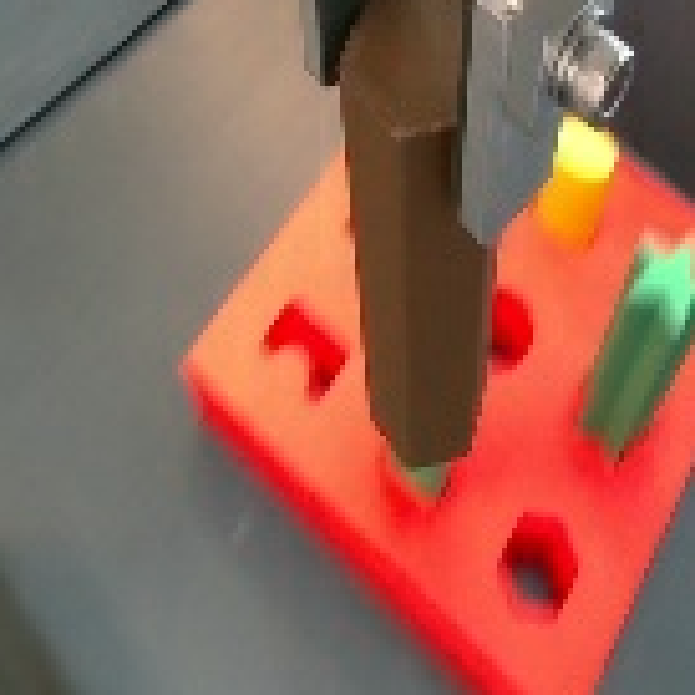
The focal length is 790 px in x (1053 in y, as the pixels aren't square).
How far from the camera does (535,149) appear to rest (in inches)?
4.96

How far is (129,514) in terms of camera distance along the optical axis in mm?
439

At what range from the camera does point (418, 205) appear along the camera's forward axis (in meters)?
0.144

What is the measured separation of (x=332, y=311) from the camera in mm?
423

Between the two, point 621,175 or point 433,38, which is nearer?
point 433,38

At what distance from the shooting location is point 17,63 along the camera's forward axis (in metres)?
0.531

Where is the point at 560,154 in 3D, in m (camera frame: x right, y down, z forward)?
(0.108, -0.074, 0.393)

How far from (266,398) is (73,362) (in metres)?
0.138

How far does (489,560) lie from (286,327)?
142 millimetres

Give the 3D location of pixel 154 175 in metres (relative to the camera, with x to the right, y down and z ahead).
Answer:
(-0.126, -0.086, 0.522)

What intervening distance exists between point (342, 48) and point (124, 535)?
0.330m

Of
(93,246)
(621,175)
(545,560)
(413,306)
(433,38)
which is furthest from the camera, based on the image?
(93,246)

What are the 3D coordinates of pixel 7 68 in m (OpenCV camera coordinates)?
(-0.227, -0.140, 0.528)

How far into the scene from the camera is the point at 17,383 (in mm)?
470

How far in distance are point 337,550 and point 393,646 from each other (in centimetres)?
4.6

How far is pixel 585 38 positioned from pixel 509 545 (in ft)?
1.048

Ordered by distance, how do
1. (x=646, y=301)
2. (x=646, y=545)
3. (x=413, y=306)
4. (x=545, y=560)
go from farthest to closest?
1. (x=545, y=560)
2. (x=646, y=545)
3. (x=646, y=301)
4. (x=413, y=306)

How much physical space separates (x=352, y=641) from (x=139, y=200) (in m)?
0.251

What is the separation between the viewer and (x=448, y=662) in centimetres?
39.7

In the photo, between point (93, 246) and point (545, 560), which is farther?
point (93, 246)

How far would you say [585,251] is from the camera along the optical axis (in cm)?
43.2

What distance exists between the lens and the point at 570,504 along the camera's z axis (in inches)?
15.00

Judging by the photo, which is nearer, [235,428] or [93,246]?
[235,428]
